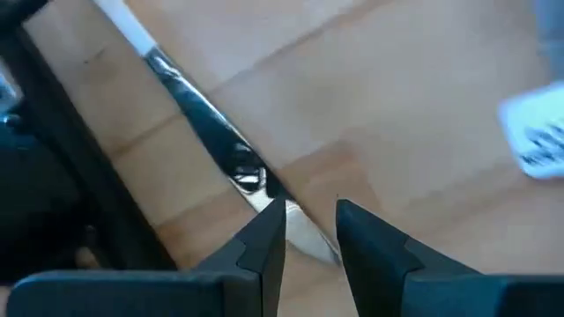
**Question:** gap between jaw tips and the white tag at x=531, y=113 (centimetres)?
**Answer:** 10.1cm

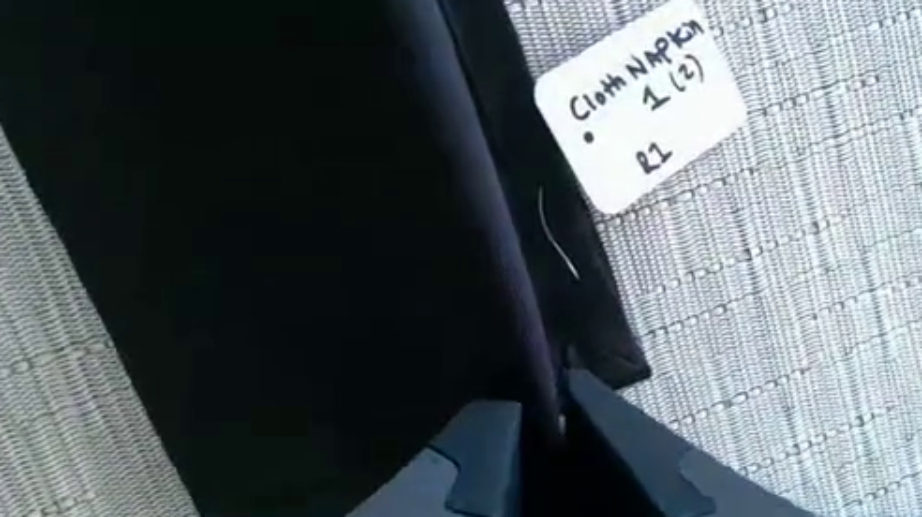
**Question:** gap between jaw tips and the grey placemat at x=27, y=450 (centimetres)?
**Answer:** 12.1cm

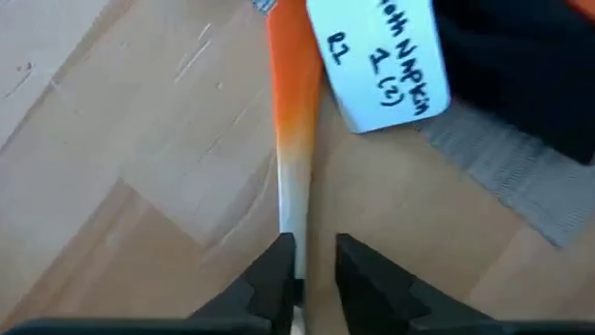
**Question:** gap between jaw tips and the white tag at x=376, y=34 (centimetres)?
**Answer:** 6.9cm

